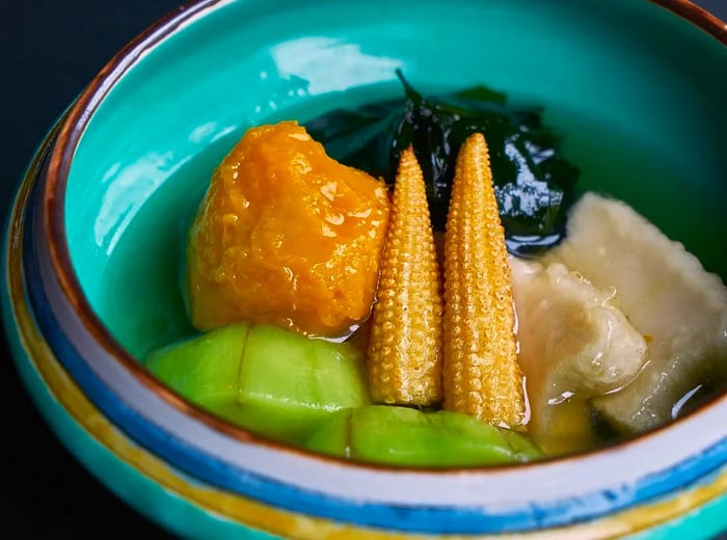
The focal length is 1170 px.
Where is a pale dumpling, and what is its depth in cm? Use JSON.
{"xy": [568, 351], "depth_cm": 22.7}
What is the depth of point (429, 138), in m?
0.269
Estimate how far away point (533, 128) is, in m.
0.286
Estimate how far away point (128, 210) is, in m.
0.260
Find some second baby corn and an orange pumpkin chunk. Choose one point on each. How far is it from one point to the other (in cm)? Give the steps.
Second baby corn: pixel (479, 299), depth ≈ 22.8 cm
Orange pumpkin chunk: pixel (285, 238), depth ≈ 23.0 cm
Offset across the image ≈ 4.0 cm
Depth offset = 23.0 - 22.8 = 0.2 cm
Straight-line distance = sqrt(offset across the image^2 + depth offset^2) = sqrt(4.0^2 + 0.2^2) = 4.0 cm
